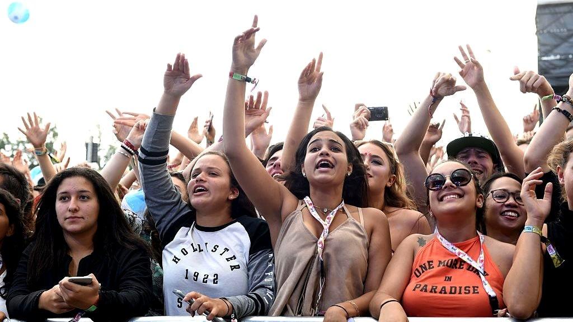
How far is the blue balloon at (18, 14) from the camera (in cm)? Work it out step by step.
Opposite edges: (7, 12), (30, 13)
Actual span: about 25.4 cm
Span in pixels = sqrt((30 - 7)^2 + (13 - 12)^2) = 23 px
Focal length: about 630 px
Distance = focal length * actual span / span in pixels = 630 * 25.4 / 23 = 695.7 cm
